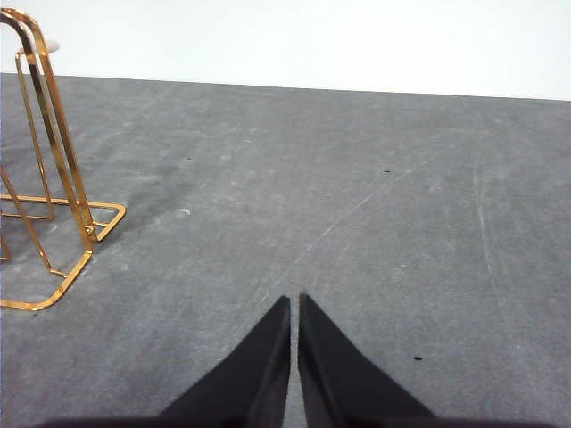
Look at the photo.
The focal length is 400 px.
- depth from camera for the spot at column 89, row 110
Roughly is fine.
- 23 inches
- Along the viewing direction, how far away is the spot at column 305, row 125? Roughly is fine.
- 21 inches
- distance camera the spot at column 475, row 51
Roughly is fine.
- 24 inches
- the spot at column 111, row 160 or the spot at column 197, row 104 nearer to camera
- the spot at column 111, row 160
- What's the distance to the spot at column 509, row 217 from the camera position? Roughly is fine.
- 15 inches
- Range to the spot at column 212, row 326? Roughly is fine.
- 10 inches
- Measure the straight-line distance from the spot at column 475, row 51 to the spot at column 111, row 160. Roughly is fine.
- 21 inches
